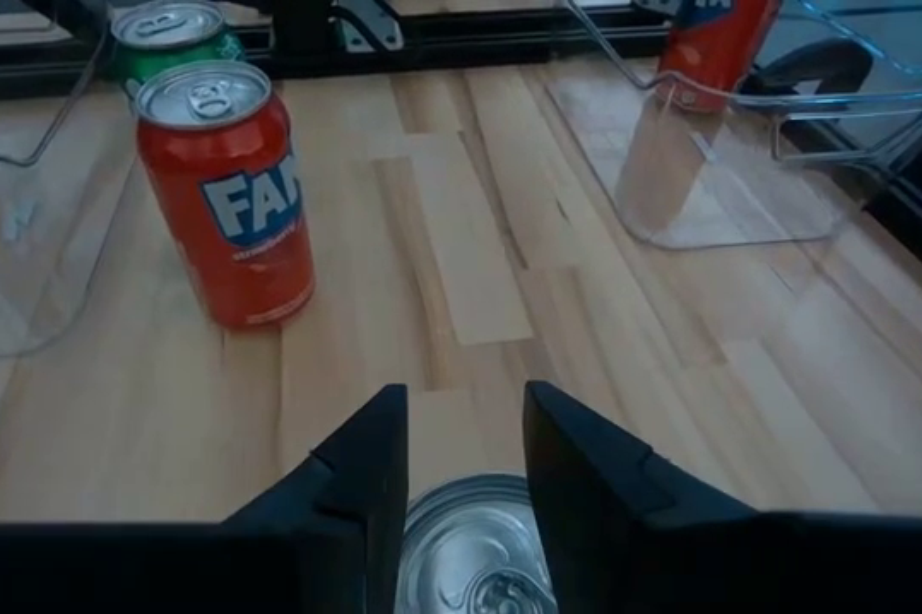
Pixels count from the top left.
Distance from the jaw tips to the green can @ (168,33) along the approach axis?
~0.199 metres
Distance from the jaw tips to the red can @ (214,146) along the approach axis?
~0.129 metres
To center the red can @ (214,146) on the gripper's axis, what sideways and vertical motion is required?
0.083 metres to the left and 0.040 metres up
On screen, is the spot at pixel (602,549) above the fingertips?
no
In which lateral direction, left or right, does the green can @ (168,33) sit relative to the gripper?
left
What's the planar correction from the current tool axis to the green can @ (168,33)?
0.122 metres to the left and 0.088 metres up
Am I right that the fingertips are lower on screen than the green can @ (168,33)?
yes
